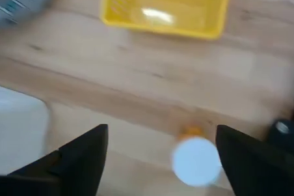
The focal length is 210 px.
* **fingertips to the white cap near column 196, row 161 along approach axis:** 65 millimetres
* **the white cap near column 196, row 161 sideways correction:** right: 38 millimetres
